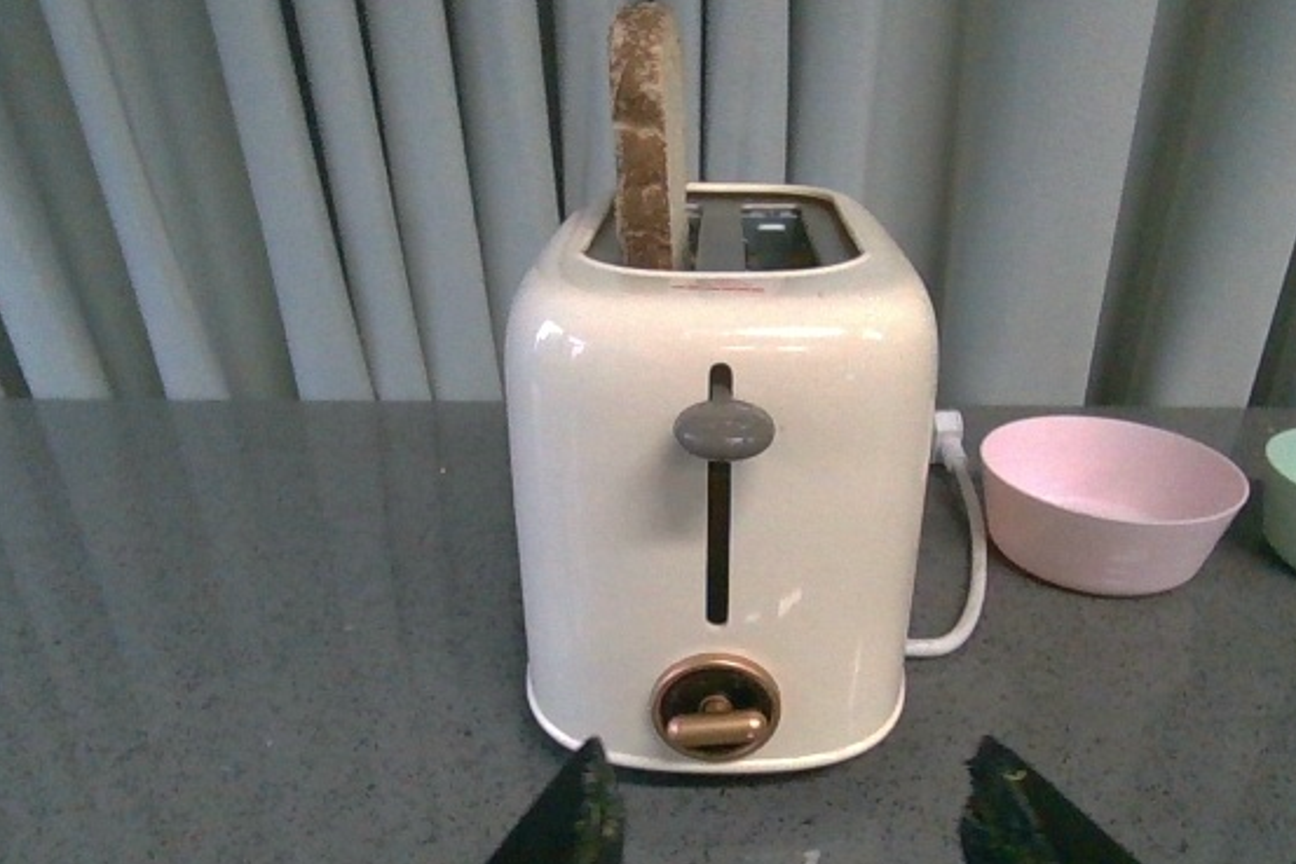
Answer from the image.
Ignore everything else; how wide is the pink bowl located at (1081, 518)?
1) 12 mm 2) 25 mm 3) 51 mm 4) 107 mm
4)
What distance is the pink bowl located at (1081, 518) from the camera at?
1) 389 mm 2) 1240 mm 3) 2213 mm 4) 695 mm
1)
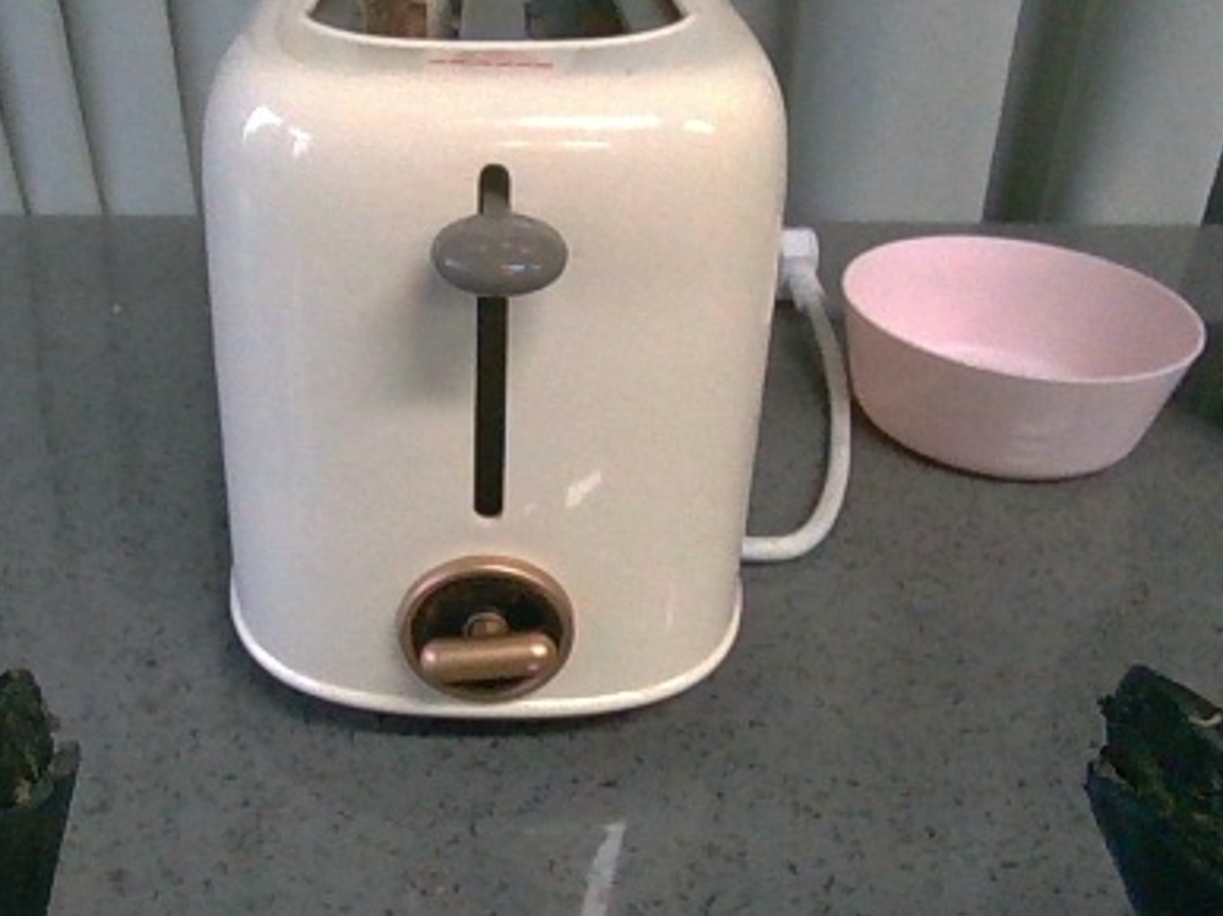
What distance is the pink bowl located at (1003, 390) from the camera at?
1) 633 mm 2) 389 mm
2)
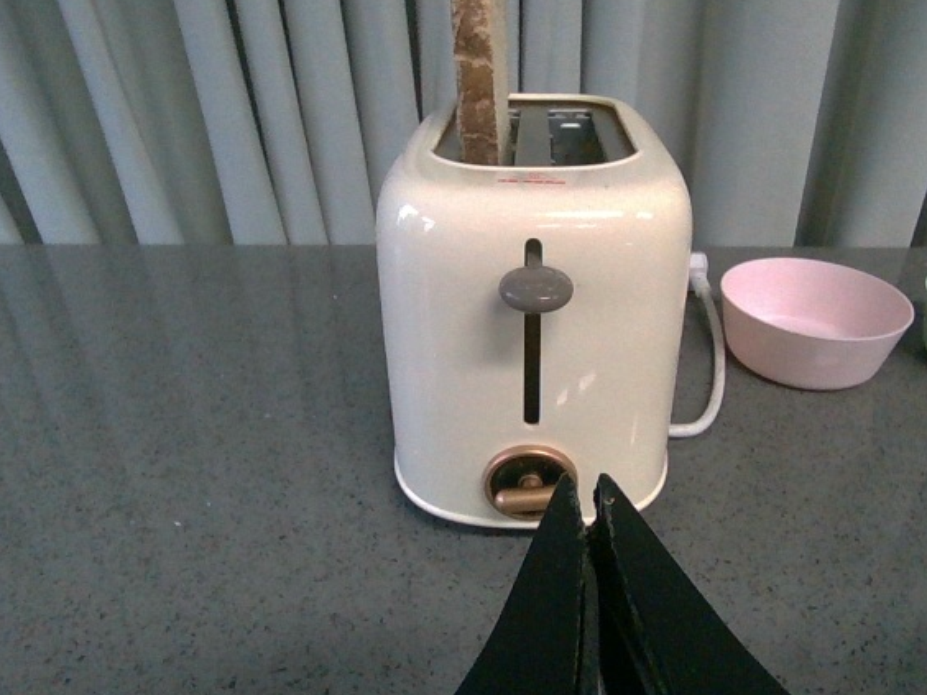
What distance is the pink bowl located at (799, 345) from the camera at?
1) 382 mm 2) 746 mm 3) 196 mm 4) 100 mm
1)
